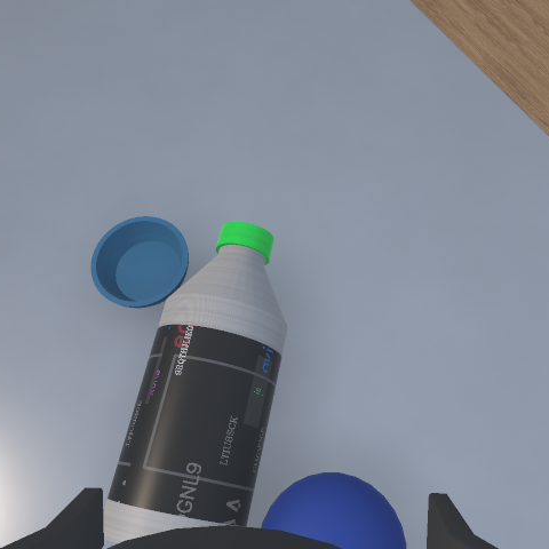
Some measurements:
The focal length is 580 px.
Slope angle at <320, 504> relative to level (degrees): 36
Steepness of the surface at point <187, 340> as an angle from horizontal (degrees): 13
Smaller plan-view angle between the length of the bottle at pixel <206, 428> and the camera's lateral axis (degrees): 78
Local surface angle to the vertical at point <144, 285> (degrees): 90
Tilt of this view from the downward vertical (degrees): 23
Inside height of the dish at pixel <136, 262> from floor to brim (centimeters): 1.6
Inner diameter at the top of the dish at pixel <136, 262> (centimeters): 5.1
